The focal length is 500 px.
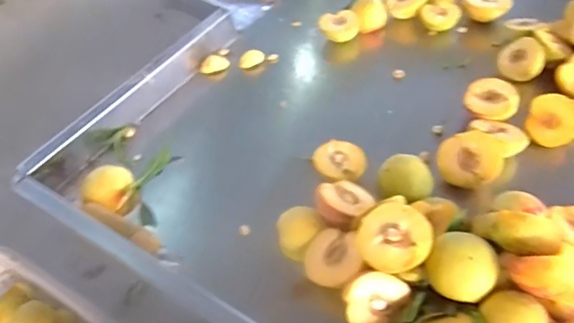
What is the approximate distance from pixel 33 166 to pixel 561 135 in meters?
0.640

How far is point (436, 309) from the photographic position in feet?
1.515

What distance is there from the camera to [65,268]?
1054 mm

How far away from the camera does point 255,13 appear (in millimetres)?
932

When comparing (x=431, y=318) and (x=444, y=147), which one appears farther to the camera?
(x=444, y=147)

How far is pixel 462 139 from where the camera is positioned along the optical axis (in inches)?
22.63

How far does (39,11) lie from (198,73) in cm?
149.5

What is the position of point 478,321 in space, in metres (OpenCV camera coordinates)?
(0.166, 0.138, 0.434)

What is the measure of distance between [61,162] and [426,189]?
18.01 inches

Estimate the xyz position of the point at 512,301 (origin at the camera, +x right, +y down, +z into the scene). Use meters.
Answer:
(0.197, 0.123, 0.439)

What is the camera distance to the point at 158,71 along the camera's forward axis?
0.734 m

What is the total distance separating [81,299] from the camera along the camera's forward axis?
3.433 feet

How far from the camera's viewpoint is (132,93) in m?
0.705

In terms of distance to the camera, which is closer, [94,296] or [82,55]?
[94,296]

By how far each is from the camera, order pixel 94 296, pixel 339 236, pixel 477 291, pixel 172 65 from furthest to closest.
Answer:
pixel 94 296
pixel 172 65
pixel 339 236
pixel 477 291

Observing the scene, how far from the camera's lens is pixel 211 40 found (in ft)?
2.631

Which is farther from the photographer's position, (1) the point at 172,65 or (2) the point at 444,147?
(1) the point at 172,65

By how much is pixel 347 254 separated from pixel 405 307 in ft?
0.240

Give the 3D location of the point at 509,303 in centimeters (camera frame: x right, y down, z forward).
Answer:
(19.5, 12.4, 43.9)

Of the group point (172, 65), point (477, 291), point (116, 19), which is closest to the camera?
point (477, 291)

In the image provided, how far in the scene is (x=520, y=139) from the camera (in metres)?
0.582

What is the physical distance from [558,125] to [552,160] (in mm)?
45

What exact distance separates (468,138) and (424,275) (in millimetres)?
185
